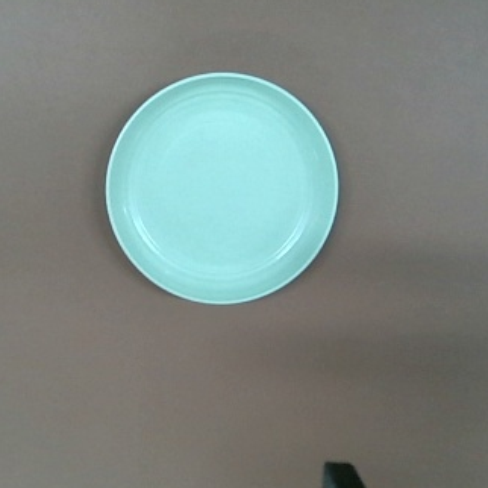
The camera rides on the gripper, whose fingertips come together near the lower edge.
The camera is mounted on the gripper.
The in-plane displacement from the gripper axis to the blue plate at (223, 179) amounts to 1.6 in right and 3.5 in up.
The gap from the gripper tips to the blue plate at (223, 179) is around 15.0 in.
